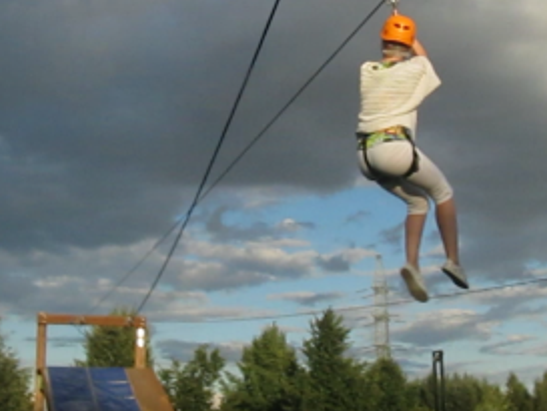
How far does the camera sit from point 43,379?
28.4m

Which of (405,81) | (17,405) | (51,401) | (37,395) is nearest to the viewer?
(405,81)

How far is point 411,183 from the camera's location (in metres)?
8.74

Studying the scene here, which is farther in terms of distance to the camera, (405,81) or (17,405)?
(17,405)

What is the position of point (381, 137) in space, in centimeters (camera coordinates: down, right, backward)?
(-57, 91, -837)

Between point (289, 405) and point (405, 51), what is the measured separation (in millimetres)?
36295

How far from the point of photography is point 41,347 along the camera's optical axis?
30113mm

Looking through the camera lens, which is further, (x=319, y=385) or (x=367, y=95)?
(x=319, y=385)

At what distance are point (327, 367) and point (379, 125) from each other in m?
36.6

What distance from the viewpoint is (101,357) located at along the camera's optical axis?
4343 centimetres

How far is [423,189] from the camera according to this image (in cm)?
879

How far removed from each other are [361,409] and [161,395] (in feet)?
54.8

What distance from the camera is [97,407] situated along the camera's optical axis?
85.2 feet

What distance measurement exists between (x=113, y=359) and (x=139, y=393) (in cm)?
1610

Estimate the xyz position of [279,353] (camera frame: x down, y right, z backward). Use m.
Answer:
(6.74, 0.29, -45.91)

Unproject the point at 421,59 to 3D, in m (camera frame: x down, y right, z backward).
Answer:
(-1.24, 1.26, -8.43)

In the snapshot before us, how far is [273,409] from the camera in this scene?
1724 inches

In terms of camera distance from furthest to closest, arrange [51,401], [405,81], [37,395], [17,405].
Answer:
[17,405]
[37,395]
[51,401]
[405,81]

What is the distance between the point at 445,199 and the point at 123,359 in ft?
119

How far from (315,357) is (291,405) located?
241cm

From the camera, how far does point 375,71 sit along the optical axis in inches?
334

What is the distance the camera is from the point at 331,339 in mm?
44579

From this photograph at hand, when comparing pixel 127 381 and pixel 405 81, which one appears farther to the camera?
pixel 127 381
